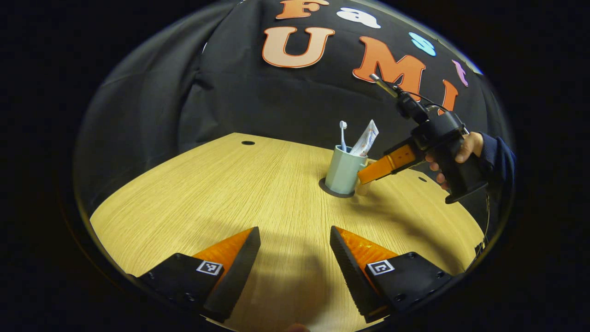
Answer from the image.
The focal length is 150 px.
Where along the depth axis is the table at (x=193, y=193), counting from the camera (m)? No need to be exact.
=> Looks like 0.23 m.
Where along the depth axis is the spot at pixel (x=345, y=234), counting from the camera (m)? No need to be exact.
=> Looks like 0.12 m.
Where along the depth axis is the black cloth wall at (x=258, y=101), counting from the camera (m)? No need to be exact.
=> Looks like 0.59 m.
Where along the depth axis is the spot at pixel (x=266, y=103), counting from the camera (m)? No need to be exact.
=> Looks like 0.60 m.
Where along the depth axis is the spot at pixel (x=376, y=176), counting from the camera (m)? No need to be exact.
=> Looks like 0.24 m.
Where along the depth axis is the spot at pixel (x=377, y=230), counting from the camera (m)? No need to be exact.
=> Looks like 0.23 m.
